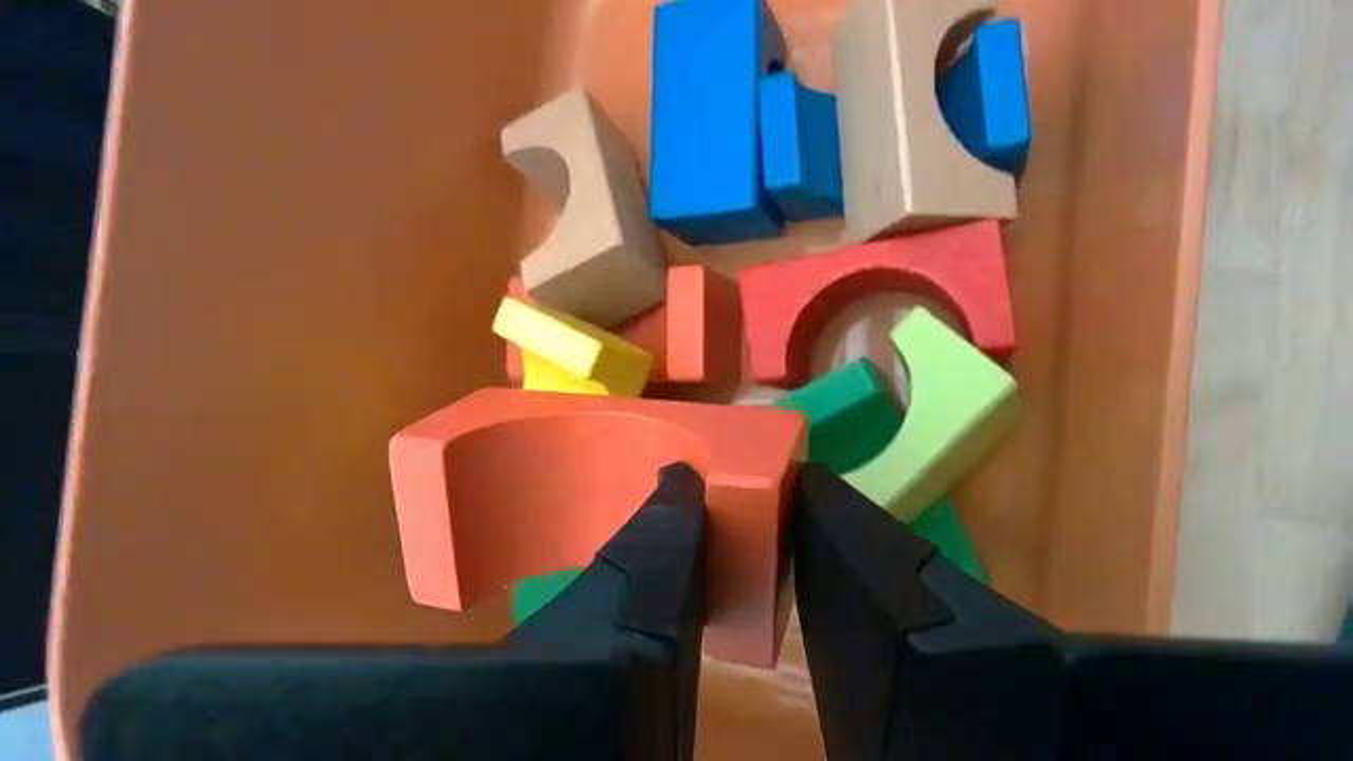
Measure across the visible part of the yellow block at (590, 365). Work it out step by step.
Real size ≈ 3.7 cm
Opposite edges: (502, 336), (644, 384)
Size in the image = sqrt((644 - 502)^2 + (384 - 336)^2) = 150 px
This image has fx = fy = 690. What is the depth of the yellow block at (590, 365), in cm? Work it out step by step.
Depth = focal length * real size / size in the image = 690 * 3.7 / 150 = 17.0 cm
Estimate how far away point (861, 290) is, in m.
0.173
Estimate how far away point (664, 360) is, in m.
0.188
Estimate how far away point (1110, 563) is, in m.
0.109
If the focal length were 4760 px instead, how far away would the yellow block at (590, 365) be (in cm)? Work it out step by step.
Depth = focal length * real size / size in the image = 4760 * 3.7 / 150 = 117.4 cm
